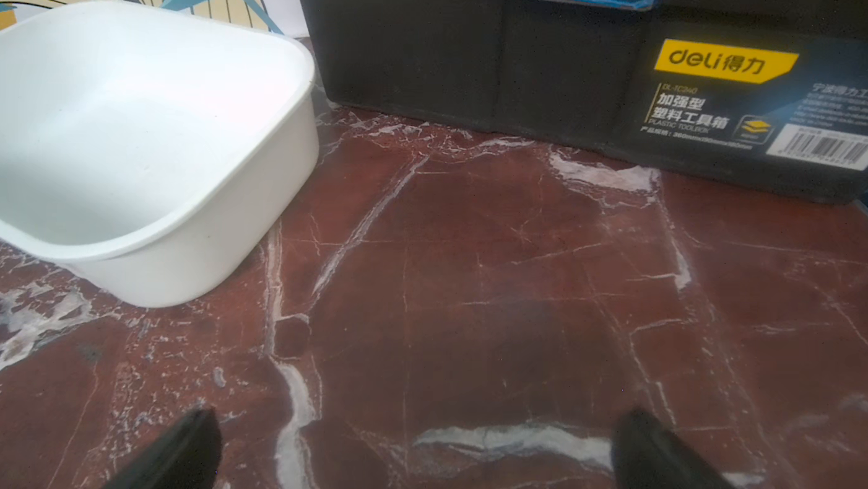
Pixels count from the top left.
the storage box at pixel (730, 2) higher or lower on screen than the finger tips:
higher
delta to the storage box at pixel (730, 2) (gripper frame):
129 mm to the right, then 76 mm up, then 124 mm forward
